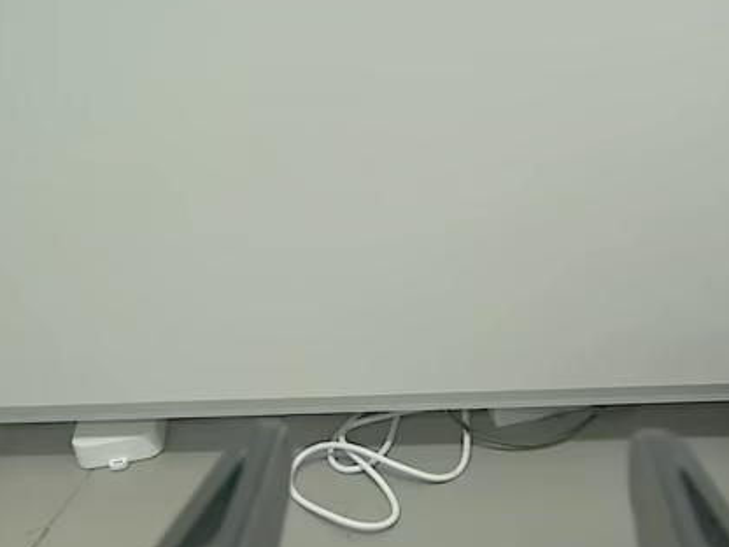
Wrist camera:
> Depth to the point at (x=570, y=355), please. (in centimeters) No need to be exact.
Roughly 80 cm
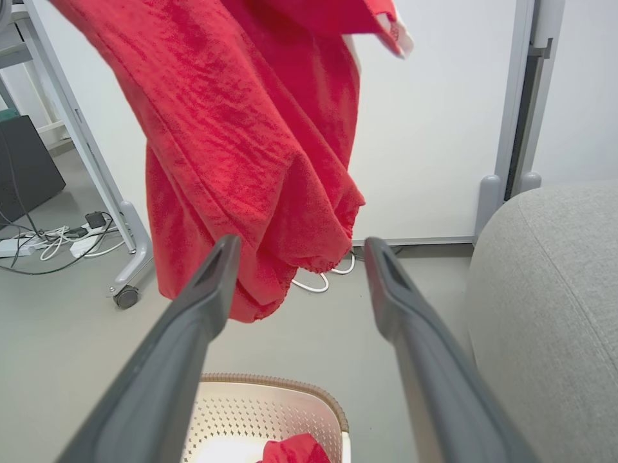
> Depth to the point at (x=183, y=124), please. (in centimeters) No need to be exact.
Roughly 12 cm
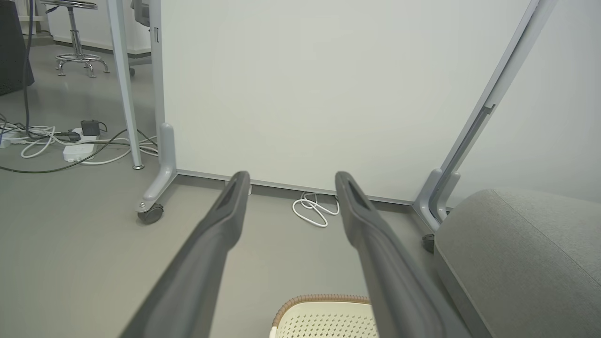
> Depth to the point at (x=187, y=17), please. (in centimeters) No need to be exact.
Roughly 57 cm
